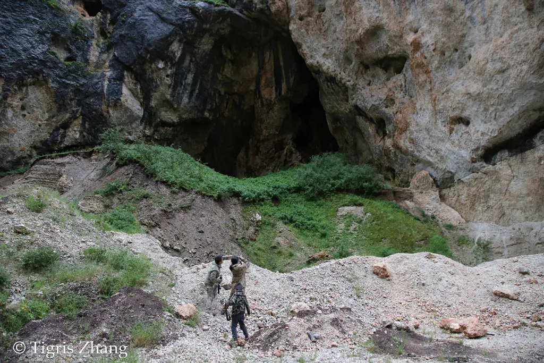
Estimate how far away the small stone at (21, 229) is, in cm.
987.5
